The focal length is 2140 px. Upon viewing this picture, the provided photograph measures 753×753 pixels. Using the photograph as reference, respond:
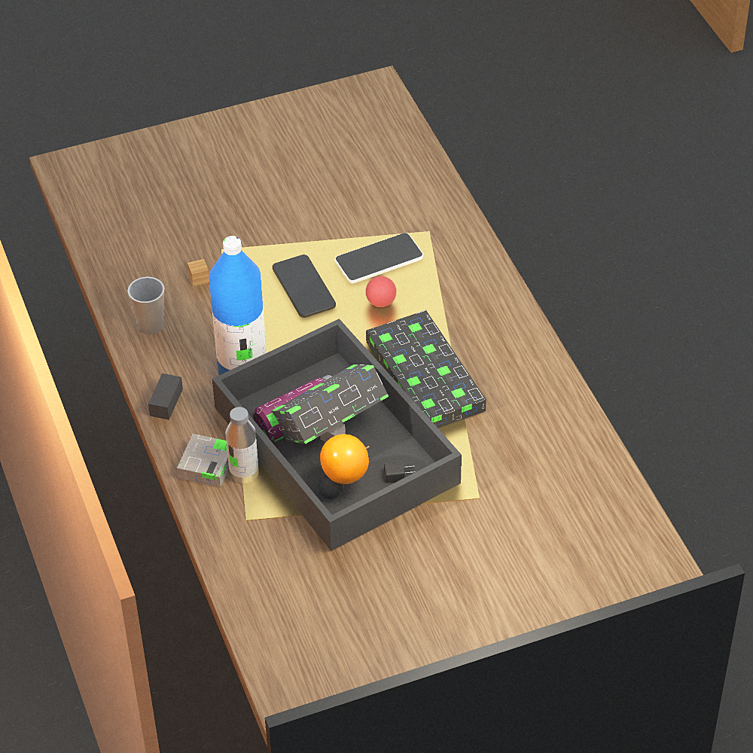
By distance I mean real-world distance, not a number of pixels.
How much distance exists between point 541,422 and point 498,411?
0.078 m

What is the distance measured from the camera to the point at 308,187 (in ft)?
13.551

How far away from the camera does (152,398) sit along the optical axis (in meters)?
3.719

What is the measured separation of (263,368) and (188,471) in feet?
0.797

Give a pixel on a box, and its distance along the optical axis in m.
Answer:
(426, 368), 3.757 m

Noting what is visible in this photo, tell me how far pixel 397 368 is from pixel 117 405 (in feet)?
3.418

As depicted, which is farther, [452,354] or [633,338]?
[633,338]

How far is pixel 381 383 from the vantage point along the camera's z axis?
11.819 feet

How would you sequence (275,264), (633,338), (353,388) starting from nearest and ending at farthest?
(353,388), (275,264), (633,338)

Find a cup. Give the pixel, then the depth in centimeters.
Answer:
[147, 303], 379.7 centimeters

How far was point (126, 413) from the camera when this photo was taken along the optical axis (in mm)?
4593

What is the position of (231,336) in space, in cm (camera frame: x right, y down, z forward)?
(-25.0, -6.8, 368.4)

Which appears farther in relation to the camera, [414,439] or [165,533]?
[165,533]

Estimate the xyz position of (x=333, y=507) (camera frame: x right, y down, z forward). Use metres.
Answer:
(-0.071, 0.220, 3.584)

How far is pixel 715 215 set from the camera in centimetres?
499.0

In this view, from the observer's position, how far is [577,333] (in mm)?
4739

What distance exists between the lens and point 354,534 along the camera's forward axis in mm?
3534

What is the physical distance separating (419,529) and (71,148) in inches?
46.17

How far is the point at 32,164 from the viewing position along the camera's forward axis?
13.730 feet
